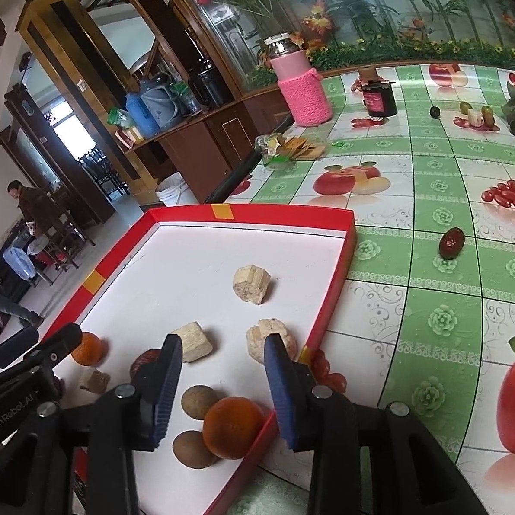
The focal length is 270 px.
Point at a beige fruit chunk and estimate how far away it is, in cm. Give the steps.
Location: (251, 279)
Endpoints: (233, 278), (267, 289)
Apparent span = √((267 − 233)² + (289 − 278)²) = 36 px
Physical span ≈ 2.5 cm
Depth = focal length × physical span ÷ apparent span = 270 × 2.5 ÷ 36 = 18.8 cm
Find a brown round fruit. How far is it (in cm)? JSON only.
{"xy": [189, 449], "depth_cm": 12.3}
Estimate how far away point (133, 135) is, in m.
1.661
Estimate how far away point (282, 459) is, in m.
0.118
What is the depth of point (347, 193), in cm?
24.2
